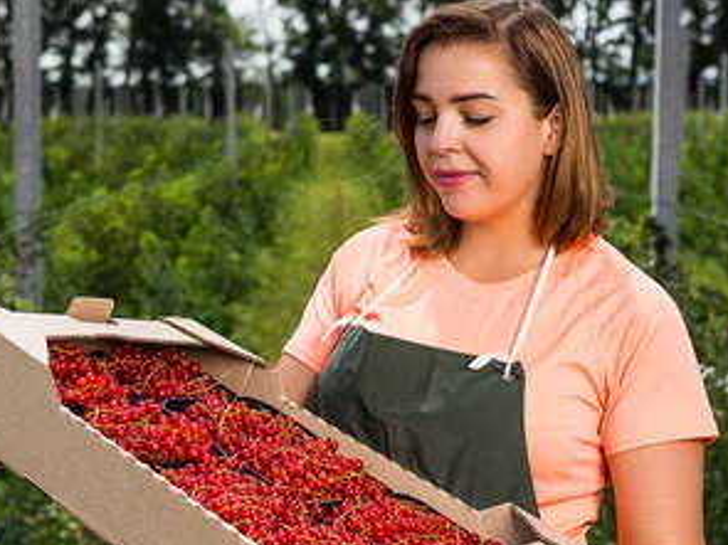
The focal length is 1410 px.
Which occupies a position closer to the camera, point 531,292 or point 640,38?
point 531,292

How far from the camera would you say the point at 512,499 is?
6.14ft

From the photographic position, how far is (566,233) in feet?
6.49

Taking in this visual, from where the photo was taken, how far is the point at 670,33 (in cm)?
630

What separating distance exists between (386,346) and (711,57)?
5756cm

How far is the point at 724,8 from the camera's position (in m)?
56.8

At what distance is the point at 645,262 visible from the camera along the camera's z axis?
6.19 metres

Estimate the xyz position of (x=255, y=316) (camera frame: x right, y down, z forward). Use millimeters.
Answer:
(-801, 328, 10420)

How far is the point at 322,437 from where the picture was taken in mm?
1972

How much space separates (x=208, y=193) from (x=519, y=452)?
42.4 feet

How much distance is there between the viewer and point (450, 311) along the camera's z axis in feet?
6.53

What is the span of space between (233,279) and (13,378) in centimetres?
913

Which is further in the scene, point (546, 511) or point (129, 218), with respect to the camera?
point (129, 218)

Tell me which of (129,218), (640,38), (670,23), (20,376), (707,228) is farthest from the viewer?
(640,38)

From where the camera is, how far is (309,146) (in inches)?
1418

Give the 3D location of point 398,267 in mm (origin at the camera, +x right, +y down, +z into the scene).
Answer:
(51, -7, 2089)

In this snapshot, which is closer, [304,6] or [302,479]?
[302,479]

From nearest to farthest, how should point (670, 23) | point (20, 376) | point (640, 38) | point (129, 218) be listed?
point (20, 376), point (670, 23), point (129, 218), point (640, 38)

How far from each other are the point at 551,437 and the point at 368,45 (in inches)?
2093

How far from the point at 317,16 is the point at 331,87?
7.99m

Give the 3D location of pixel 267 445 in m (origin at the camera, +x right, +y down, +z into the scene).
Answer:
(-0.13, 0.23, 1.92)

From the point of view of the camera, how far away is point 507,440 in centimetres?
187

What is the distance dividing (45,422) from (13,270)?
16.5 ft
